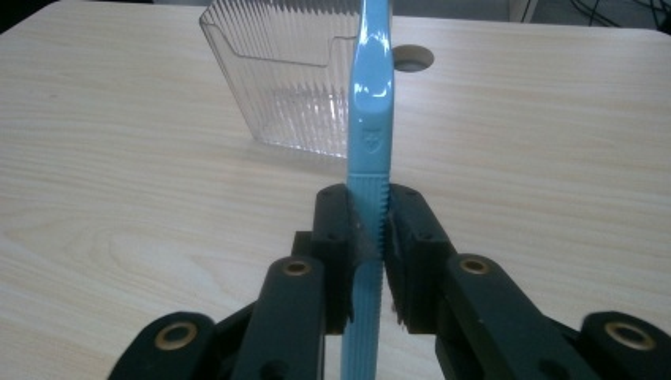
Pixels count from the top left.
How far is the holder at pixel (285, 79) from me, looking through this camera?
225 mm
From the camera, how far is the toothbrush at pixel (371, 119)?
88 mm
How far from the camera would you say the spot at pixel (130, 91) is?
364 mm
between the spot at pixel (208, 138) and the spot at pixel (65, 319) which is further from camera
The spot at pixel (208, 138)
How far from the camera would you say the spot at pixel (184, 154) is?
300 mm
